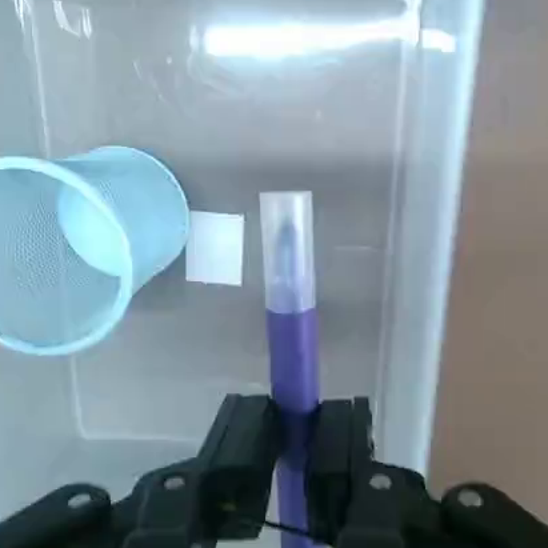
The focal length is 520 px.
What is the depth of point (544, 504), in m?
0.375
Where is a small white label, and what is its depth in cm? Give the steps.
Position in the image: (214, 248)
Endpoints: (212, 283), (217, 214)
Span in the image = sqrt((217 - 212)^2 + (283 - 214)^2) = 69 px
True span ≈ 4.5 cm
Distance from the camera = focal length * true span / span in the image = 520 * 4.5 / 69 = 33.9 cm
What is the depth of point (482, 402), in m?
0.350
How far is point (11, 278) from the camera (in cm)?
26.8
